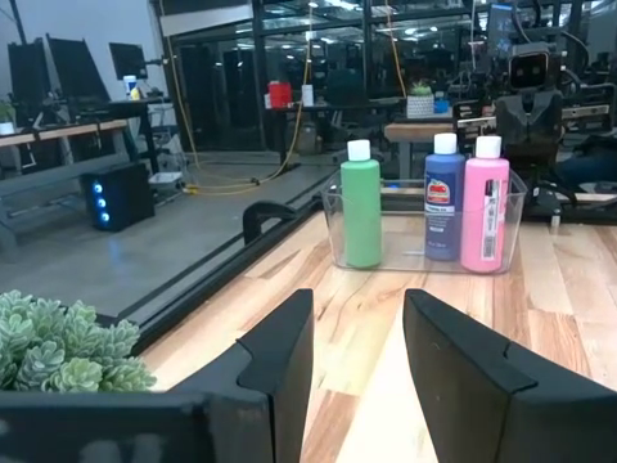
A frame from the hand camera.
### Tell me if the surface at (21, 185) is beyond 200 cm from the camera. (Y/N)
Y

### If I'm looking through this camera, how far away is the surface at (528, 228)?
Roughly 65 cm.

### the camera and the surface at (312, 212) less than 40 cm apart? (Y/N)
N

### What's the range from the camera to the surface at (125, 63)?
401 cm or so.

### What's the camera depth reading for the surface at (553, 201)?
I'd say 65 cm.

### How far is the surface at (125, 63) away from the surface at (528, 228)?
Looks like 426 cm.

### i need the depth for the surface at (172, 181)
Depth: 439 cm.

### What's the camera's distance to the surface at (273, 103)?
Somewhere near 481 cm.

